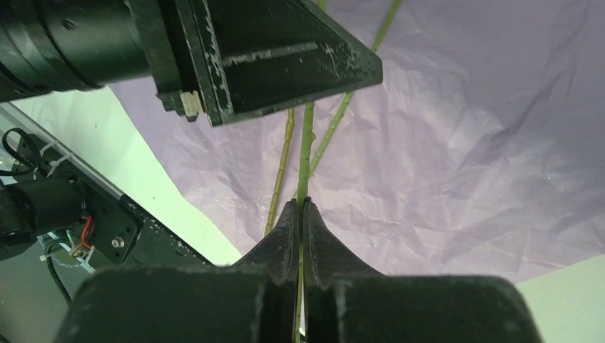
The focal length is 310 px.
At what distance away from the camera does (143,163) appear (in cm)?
35.0

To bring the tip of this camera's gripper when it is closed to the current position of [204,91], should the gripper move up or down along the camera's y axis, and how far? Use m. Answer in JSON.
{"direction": "up", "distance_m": 0.049}

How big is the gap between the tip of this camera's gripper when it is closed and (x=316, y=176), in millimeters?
146

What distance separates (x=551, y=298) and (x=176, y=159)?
1.179ft

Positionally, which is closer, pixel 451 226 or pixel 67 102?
pixel 451 226

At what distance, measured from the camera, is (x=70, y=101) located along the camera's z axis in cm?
36.5

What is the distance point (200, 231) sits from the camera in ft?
1.122

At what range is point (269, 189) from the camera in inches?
12.15

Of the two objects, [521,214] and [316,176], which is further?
[316,176]

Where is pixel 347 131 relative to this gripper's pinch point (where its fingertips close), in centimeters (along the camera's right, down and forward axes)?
(4.0, -5.3, 12.8)

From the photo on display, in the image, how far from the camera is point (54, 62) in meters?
0.120

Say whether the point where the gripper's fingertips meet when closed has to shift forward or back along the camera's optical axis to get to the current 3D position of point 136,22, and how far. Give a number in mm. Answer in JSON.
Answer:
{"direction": "back", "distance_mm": 38}

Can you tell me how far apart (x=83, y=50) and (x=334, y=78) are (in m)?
0.106

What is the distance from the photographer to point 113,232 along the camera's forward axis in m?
0.369

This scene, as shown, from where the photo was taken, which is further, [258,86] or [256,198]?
[256,198]

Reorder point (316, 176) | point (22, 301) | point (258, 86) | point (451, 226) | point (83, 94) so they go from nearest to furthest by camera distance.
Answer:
point (258, 86)
point (451, 226)
point (316, 176)
point (83, 94)
point (22, 301)

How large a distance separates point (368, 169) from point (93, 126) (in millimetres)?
324

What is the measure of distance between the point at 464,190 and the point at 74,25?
268mm

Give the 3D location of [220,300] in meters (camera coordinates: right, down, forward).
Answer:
(-0.008, 0.013, 0.031)

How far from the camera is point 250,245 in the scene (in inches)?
12.75

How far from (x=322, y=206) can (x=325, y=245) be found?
207 millimetres

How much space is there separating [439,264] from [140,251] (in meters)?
0.334

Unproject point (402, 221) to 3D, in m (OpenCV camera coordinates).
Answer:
(0.087, 0.045, 0.277)

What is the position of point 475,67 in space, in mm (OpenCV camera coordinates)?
(132, -80, 236)

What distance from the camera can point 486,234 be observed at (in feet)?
0.806

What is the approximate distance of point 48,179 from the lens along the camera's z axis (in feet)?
1.158

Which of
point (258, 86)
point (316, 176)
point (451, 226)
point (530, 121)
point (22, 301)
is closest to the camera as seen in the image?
point (258, 86)
